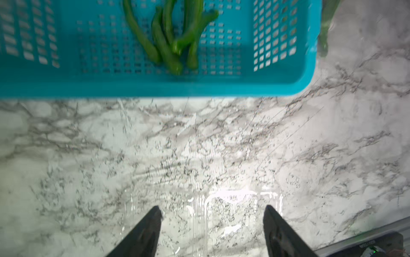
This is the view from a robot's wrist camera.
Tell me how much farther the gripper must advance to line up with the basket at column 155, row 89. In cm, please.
Approx. 7.8 centimeters.

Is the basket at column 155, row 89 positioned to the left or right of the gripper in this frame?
Left.

